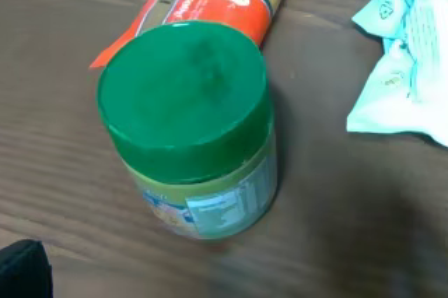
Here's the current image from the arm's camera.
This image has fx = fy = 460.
If the light blue packet at (x=429, y=94) were reflected across the gripper in the camera view, which side of the gripper would it end up on, left or right?
left
To push the light blue packet at (x=429, y=94) out of the shot without it ever being centred, should the camera turn right or left?
left
